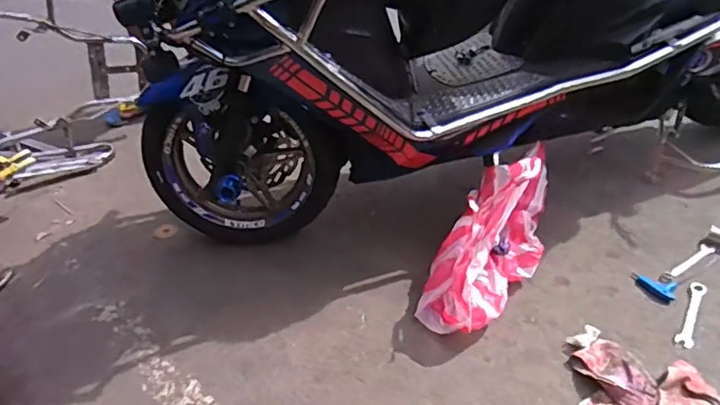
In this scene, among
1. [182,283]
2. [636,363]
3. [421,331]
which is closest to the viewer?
[636,363]

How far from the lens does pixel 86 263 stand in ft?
4.781

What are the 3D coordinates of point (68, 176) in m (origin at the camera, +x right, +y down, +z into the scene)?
(-0.949, -0.085, 1.843)

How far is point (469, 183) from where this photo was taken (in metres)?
1.582

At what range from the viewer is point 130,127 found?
6.861 ft

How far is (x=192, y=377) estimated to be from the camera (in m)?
1.157

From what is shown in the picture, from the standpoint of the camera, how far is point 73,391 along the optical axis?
1.176 metres

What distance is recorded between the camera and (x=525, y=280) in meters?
1.257

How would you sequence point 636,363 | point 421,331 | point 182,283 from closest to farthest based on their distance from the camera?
1. point 636,363
2. point 421,331
3. point 182,283

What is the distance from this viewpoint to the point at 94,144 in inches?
78.98

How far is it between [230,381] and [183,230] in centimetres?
50.3

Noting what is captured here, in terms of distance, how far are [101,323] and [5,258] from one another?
1.525ft

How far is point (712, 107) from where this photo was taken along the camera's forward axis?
62.02 inches

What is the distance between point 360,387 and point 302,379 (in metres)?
0.118

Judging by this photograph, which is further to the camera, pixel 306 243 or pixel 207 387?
pixel 306 243

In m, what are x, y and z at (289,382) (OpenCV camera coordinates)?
(-0.139, 0.355, 1.118)

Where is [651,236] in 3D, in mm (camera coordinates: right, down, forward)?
(696, 81, 1352)

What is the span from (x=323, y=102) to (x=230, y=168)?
13.19 inches

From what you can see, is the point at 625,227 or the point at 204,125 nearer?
the point at 204,125

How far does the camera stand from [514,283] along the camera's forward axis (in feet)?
4.108

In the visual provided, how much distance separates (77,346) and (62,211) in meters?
0.551

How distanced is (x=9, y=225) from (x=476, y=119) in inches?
53.77
